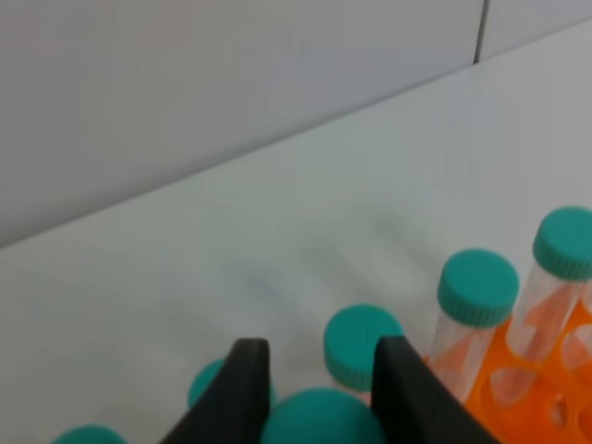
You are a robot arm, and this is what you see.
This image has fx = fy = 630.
Find the distance between the test tube at [321, 436] and the camera.
A: 0.103m
B: 0.056m
C: 0.030m
A
Say the depth of the spot at [317, 286].
A: 0.260m
B: 0.391m
B
Estimate, in the real 3D scene, the distance from the spot at [28, 299] to the test tube at [321, 436].
A: 0.338m
B: 0.739m
C: 1.614m
D: 0.155m
A
distance the spot at [41, 24] and the spot at [7, 372]
A: 0.320m
B: 0.198m
C: 0.076m
D: 0.123m
B
